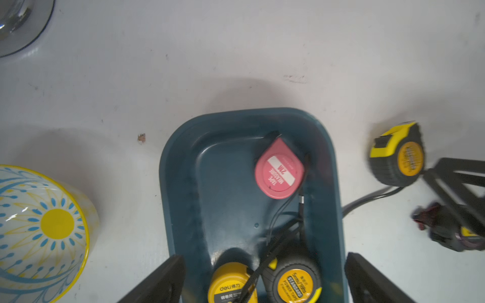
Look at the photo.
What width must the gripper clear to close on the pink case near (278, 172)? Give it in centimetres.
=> It measures about 5.7 cm.
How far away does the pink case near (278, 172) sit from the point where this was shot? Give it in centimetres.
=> Estimated at 20.4 cm.
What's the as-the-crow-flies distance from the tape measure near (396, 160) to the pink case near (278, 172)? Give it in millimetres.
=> Just about 152 mm.
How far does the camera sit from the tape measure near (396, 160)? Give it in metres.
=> Estimated at 0.216 m.
